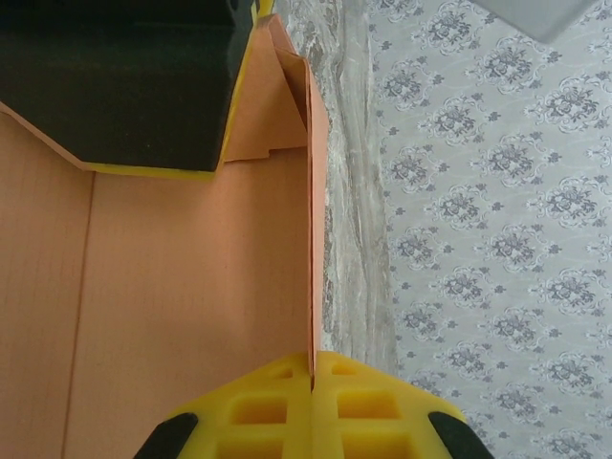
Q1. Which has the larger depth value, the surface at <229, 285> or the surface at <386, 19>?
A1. The surface at <386, 19> lies farther out.

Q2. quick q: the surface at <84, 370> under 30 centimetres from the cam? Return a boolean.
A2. true

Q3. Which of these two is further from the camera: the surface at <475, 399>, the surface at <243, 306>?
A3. The surface at <475, 399> is the farther one.

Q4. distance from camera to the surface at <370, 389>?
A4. It's roughly 7.2 centimetres from the lens.

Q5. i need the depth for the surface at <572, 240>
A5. 46.5 centimetres, roughly.

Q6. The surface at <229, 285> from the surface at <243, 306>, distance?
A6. I'd say 0.9 centimetres.

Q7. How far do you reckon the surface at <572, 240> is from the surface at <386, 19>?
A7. I get 37.5 centimetres.

